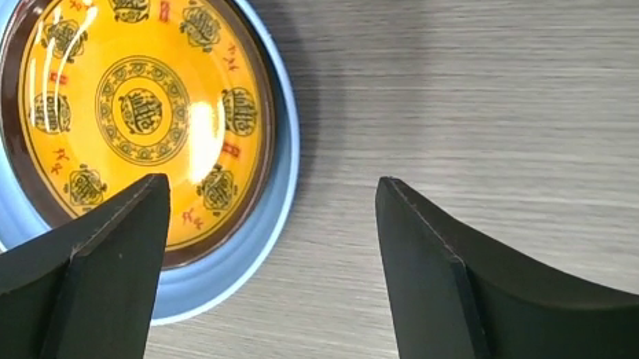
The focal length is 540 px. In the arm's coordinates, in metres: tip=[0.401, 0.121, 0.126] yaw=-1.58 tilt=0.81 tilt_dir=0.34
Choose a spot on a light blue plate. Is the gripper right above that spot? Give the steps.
Light blue plate: at (190, 289)
Going straight down, the gripper lands at: (351, 134)
Gap right in the picture ≈ -0.075 m
Gap up in the picture ≈ -0.081 m
Picture right, in the arm's axes = (cos(yaw), sin(yaw)) = (cos(-1.58), sin(-1.58)) = (-0.009, -1.000)
Picture up, in the arm's axes = (-sin(yaw), cos(yaw)) = (1.000, -0.009)
Move = gap right × picture right + gap up × picture up = -0.075 × (-0.009, -1.000) + (-0.081) × (1.000, -0.009) = (-0.080, 0.076) m
New position = tip + move = (0.401, 0.121) + (-0.080, 0.076) = (0.321, 0.197) m
Length of the move = √((-0.080)² + 0.076²) = 0.110 m
Lined up (within 0.02 m)? 0.110 ≥ 0.02, so no
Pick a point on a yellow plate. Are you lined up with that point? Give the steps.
Yellow plate: at (132, 76)
Going straight down, the gripper lands at: (351, 134)
Gap right in the picture ≈ -0.104 m
Gap up in the picture ≈ 0.025 m
Picture right, in the arm's axes = (cos(yaw), sin(yaw)) = (cos(-1.58), sin(-1.58)) = (-0.009, -1.000)
Picture up, in the arm's axes = (-sin(yaw), cos(yaw)) = (1.000, -0.009)
Move = gap right × picture right + gap up × picture up = -0.104 × (-0.009, -1.000) + 0.025 × (1.000, -0.009) = (0.026, 0.104) m
New position = tip + move = (0.401, 0.121) + (0.026, 0.104) = (0.427, 0.225) m
Length of the move = √(0.026² + 0.104²) = 0.107 m
Lined up (within 0.02 m)? 0.107 ≥ 0.02, so no
